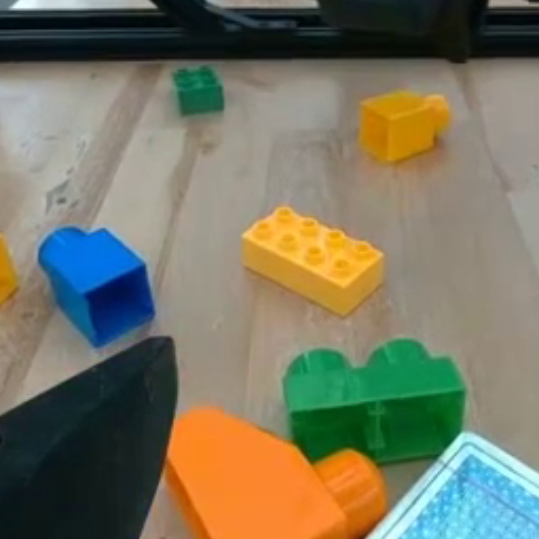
Suppose the green brick at column 383, row 409 and the blue brick at column 94, row 265 swapped spots. In the image, which side of the green brick at column 383, row 409 would the blue brick at column 94, row 265 then be on: right or left?
Answer: right
To crop this photo so the green brick at column 383, row 409 is cut out but the yellow brick at column 299, row 252 stays in, which side should be trimmed: left or right?
Answer: right
Tallying items from right to left across the image, does the yellow brick at column 299, row 252 get tallied before the blue brick at column 94, row 265?
Answer: yes
